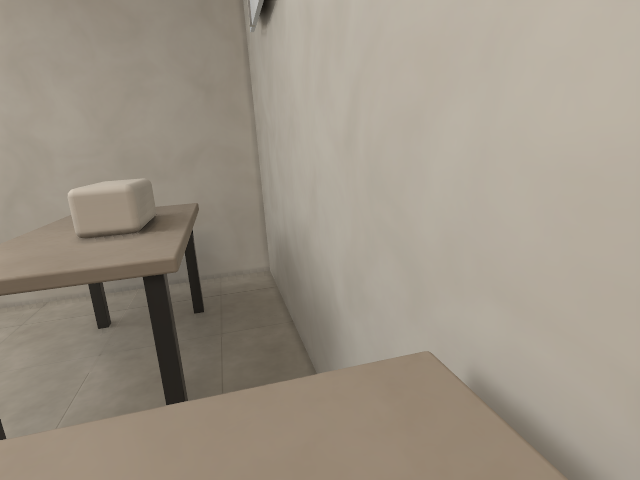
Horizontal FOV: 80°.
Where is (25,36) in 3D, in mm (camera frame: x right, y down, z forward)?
(-1839, -1271, 2369)

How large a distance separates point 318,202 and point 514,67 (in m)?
0.885

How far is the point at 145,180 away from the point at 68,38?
1477mm

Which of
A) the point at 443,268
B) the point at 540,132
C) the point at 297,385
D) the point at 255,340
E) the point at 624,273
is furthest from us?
the point at 255,340

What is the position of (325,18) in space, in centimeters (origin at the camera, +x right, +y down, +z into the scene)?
(1.4, -55.2, 94.4)

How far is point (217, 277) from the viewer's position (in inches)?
118.08

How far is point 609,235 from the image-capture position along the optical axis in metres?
0.309

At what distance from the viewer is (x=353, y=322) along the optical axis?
3.370 ft

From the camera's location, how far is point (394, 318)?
75.5cm

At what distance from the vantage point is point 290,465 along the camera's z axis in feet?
1.121

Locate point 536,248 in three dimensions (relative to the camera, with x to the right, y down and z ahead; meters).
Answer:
(0.219, 0.009, 0.384)

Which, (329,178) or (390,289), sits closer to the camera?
(390,289)

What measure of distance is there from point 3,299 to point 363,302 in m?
2.898

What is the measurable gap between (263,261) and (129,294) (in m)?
1.004

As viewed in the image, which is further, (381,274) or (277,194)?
(277,194)

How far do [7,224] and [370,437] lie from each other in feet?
10.133

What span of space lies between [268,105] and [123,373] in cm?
151.9

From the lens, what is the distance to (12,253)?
1.267m

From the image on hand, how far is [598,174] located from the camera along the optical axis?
312mm

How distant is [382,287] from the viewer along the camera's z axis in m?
0.796

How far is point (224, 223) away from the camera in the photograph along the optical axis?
292.4 cm

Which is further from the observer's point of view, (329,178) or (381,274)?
(329,178)

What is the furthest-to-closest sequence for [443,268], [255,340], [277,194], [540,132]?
[277,194] → [255,340] → [443,268] → [540,132]
